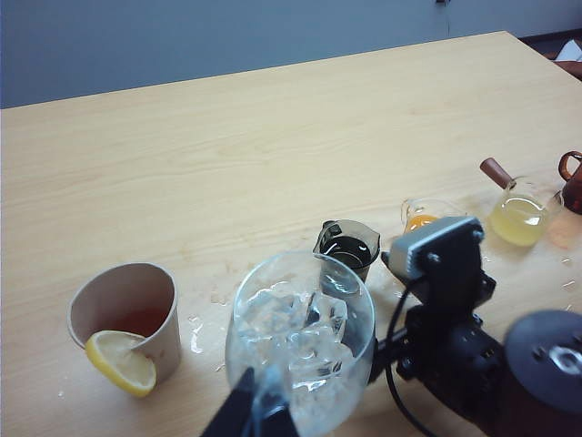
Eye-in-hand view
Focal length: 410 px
1. camera distance: point (85,328) less than point (136,33)? (Y/N)
Y.
2. Which is farther away in this picture, point (503,230) or point (292,76)? Answer in a sentence.
I think point (292,76).
3. For this photo, is point (518,33) or point (201,112) closer to the camera? Answer in a sentence.
Point (201,112) is nearer the lens.
4. From this vantage point, how far off is point (565,282)? Answer in a sentence.
Point (565,282) sits about 44.6 centimeters away.
